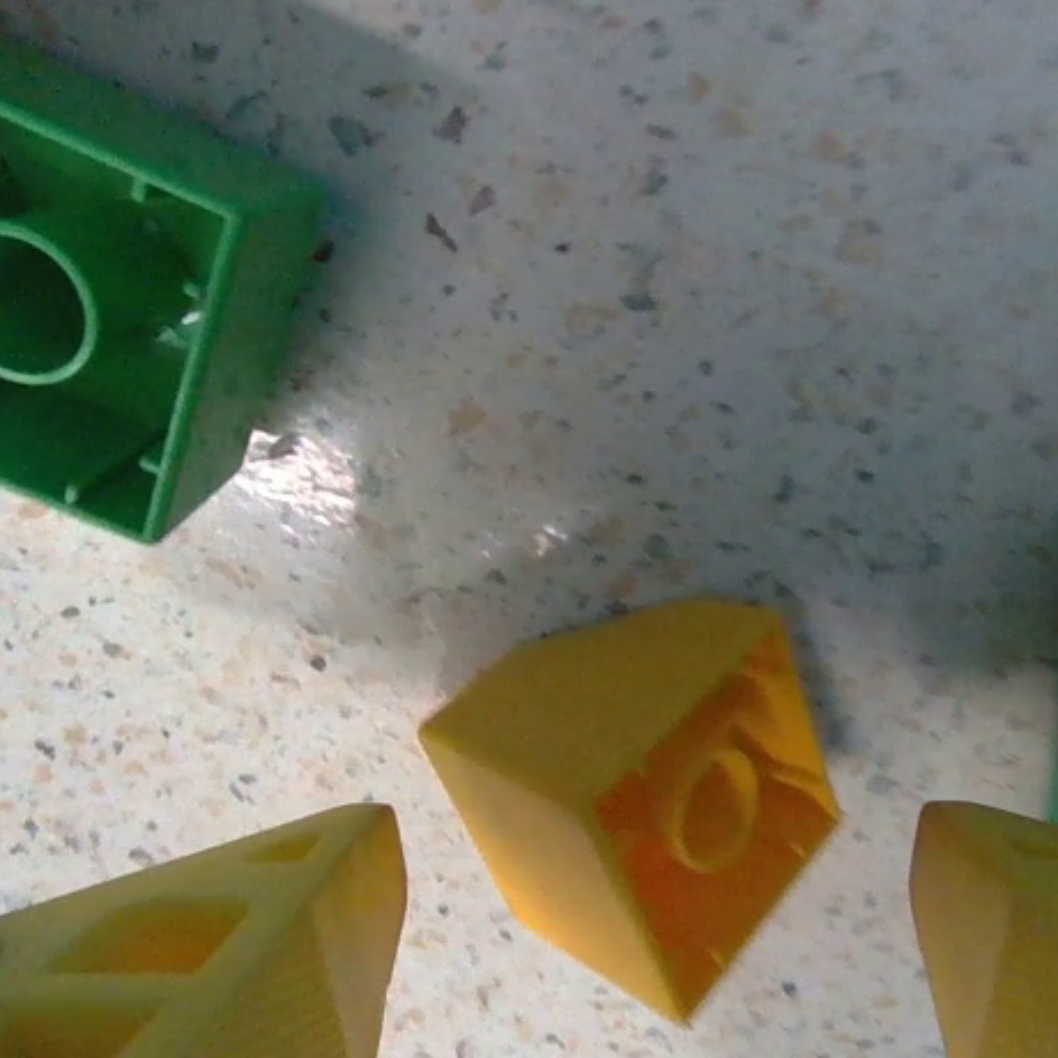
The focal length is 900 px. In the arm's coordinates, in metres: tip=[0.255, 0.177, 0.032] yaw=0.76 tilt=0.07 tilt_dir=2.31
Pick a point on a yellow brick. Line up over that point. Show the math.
Yellow brick: at (640, 808)
Where the gripper would land: (656, 849)
Error right in the image ~ -0.002 m
Error up in the image ~ 0.007 m
Image right, in the arm's axes = (cos(yaw), sin(yaw)) = (cos(0.76), sin(0.76)) = (0.725, 0.689)
Image up, in the arm's axes = (-sin(yaw), cos(yaw)) = (-0.689, 0.725)
Move = error right * image right + error up * image up = -0.002 * (0.725, 0.689) + 0.007 * (-0.689, 0.725) = (-0.006, 0.004) m
New position = tip + move = (0.255, 0.177) + (-0.006, 0.004) = (0.249, 0.181) m
Distance to move = sqrt((-0.006)**2 + 0.004**2) = 0.007 m
Lined up to begin with (within 0.02 m)? 0.007 < 0.02, so yes
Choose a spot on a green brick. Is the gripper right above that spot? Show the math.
Green brick: at (90, 300)
Where the gripper would land: (656, 849)
Error right in the image ~ -0.045 m
Error up in the image ~ 0.058 m
Image right, in the arm's axes = (cos(yaw), sin(yaw)) = (cos(0.76), sin(0.76)) = (0.725, 0.689)
Image up, in the arm's axes = (-sin(yaw), cos(yaw)) = (-0.689, 0.725)
Move = error right * image right + error up * image up = -0.045 * (0.725, 0.689) + 0.058 * (-0.689, 0.725) = (-0.073, 0.011) m
New position = tip + move = (0.255, 0.177) + (-0.073, 0.011) = (0.182, 0.188) m
Distance to move = sqrt((-0.073)**2 + 0.011**2) = 0.074 m
Lined up (within 0.02 m)? 0.074 >= 0.02, so no
